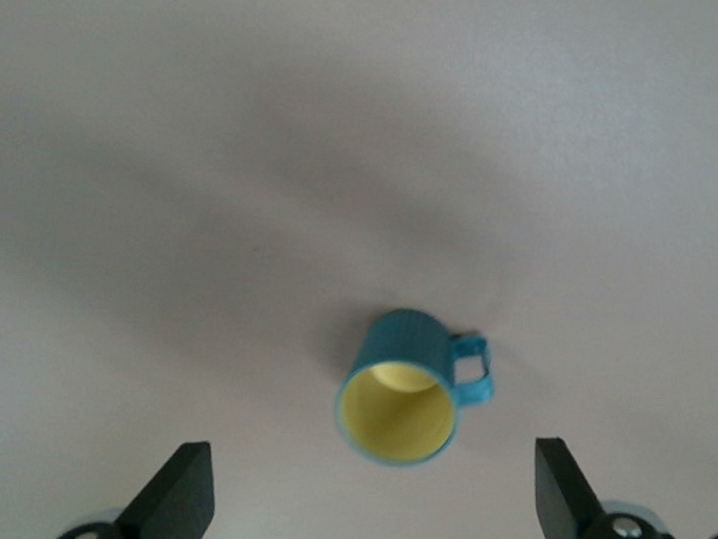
the cup forward offset from the gripper tips along the tool axis (millimetres) = 272
side offset from the gripper to the cup (millimetres; positive means right) = +4
